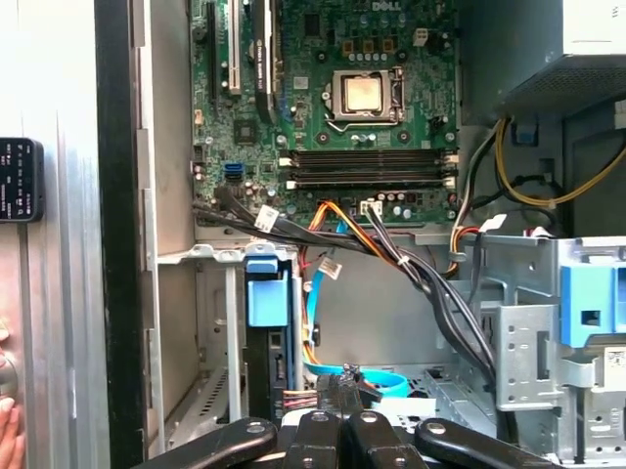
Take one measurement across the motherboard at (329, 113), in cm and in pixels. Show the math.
True size: about 24.1 cm
Endpoints: (194, 113), (455, 113)
Size in the image = 455 - 194 = 261 px
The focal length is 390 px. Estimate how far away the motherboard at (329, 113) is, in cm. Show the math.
Depth = focal length * true size / size in the image = 390 * 24.1 / 261 = 36.0 cm
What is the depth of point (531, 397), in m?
0.220
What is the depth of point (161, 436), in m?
0.213
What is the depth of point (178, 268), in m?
0.321
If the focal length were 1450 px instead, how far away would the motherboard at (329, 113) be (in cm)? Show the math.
Depth = focal length * true size / size in the image = 1450 * 24.1 / 261 = 133.9 cm
